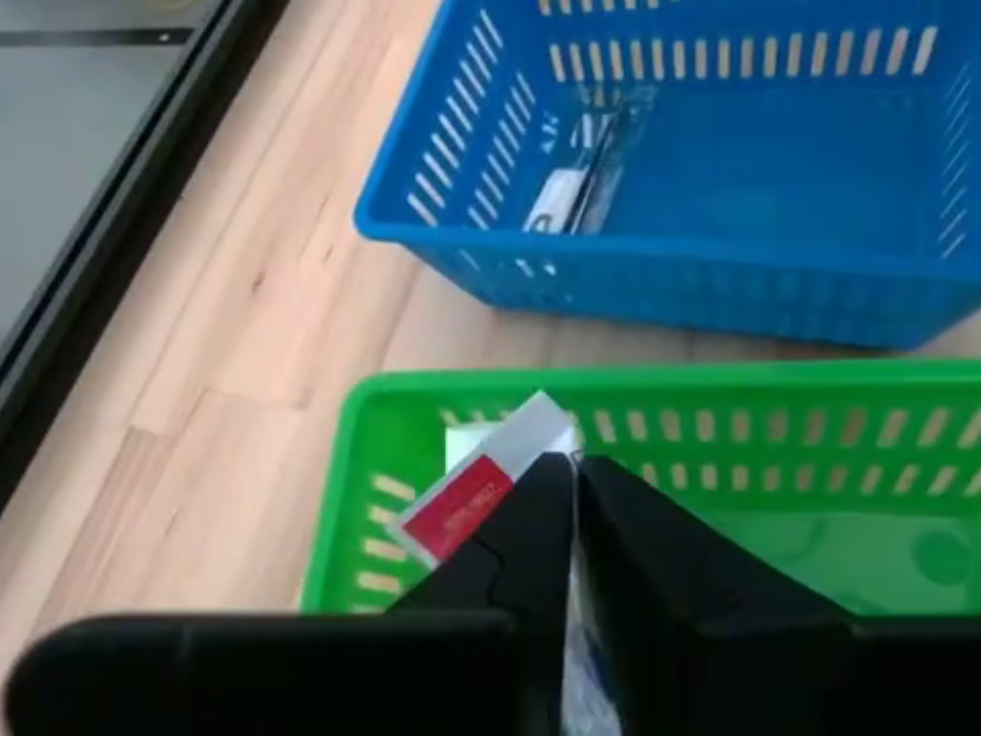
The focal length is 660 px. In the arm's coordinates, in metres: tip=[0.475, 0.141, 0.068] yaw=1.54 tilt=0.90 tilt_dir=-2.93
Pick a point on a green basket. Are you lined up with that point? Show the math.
Green basket: pixel (947, 487)
Going straight down, the gripper lands at: (638, 577)
Gap right in the image ≈ 0.070 m
Gap up in the image ≈ 0.011 m
Image right, in the arm's axes = (cos(yaw), sin(yaw)) = (cos(1.54), sin(1.54)) = (0.031, 1.000)
Image up, in the arm's axes = (-sin(yaw), cos(yaw)) = (-1.000, 0.031)
Move = gap right × image right + gap up × image up = 0.070 × (0.031, 1.000) + 0.011 × (-1.000, 0.031) = (-0.009, 0.070) m
Target = tip + move = (0.475, 0.141) + (-0.009, 0.070) = (0.466, 0.211) m
Distance to move = √((-0.009)² + 0.070²) = 0.071 m
Lined up (within 0.02 m)? 0.071 ≥ 0.02, so no
